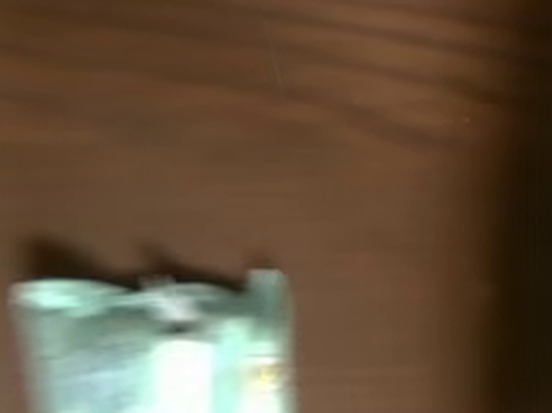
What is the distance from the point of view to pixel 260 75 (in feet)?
0.960

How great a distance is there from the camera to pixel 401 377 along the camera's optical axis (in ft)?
0.968

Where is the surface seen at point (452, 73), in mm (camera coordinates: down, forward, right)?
(-47, 312, 63)

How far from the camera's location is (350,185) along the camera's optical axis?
0.297 m

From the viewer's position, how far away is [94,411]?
0.794 ft

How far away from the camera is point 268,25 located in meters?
0.295

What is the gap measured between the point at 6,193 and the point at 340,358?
120mm

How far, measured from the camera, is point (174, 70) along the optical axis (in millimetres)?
285

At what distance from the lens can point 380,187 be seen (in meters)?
0.300

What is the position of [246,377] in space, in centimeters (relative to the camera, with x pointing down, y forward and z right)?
(5.2, 25.9, -0.9)

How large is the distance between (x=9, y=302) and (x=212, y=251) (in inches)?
2.57

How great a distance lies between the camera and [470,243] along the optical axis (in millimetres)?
307

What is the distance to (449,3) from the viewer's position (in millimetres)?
315

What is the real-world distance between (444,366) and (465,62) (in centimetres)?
10.8

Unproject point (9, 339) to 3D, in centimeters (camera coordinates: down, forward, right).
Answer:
(4.1, 26.2, -8.1)
